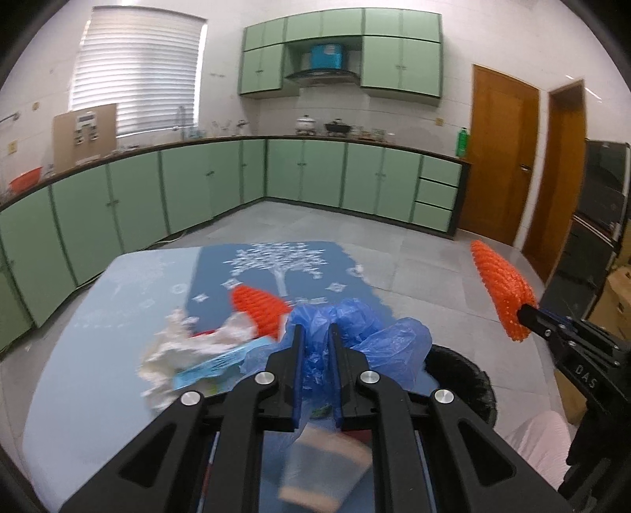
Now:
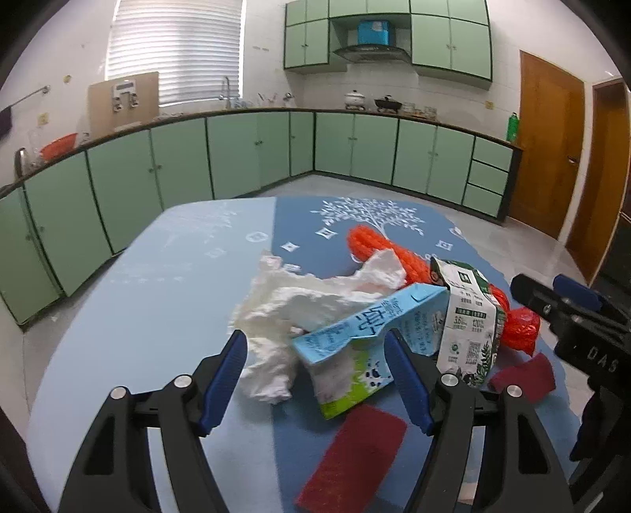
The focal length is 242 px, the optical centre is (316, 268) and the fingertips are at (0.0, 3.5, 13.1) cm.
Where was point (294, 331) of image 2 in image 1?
[177, 369]
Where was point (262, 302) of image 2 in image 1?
[154, 352]
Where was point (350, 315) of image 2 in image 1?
[207, 360]
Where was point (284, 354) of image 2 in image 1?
[170, 383]
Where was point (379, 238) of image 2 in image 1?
[252, 295]
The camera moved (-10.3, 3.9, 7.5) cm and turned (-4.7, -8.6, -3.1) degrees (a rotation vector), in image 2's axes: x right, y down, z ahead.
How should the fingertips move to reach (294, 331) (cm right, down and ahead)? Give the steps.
Same point in image 1: (177, 369)
Lens distortion: too large to triangulate
Estimated depth ≈ 15.1 cm
Right of the camera = (x − centre x) × depth ÷ focal length = (294 − 316) × 15.1 ÷ 242 = -1.4 cm
Down from the camera = (y − centre y) × depth ÷ focal length = (331 − 268) × 15.1 ÷ 242 = 3.9 cm
From the fingertips = (right, down, depth) − fingertips = (-1.4, 3.9, 15.1) − (0.0, 3.5, 13.1) = (-1.4, 0.4, 2.0) cm
Between the fingers? no
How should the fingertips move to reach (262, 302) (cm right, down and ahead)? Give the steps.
Same point in image 1: (154, 352)
Lens distortion: too large to triangulate
Estimated depth ≈ 15.2 cm
Right of the camera = (x − centre x) × depth ÷ focal length = (262 − 316) × 15.2 ÷ 242 = -3.4 cm
Down from the camera = (y − centre y) × depth ÷ focal length = (302 − 268) × 15.2 ÷ 242 = 2.1 cm
From the fingertips = (right, down, depth) − fingertips = (-3.4, 2.1, 15.2) − (0.0, 3.5, 13.1) = (-3.4, -1.4, 2.1) cm
Between the fingers? no
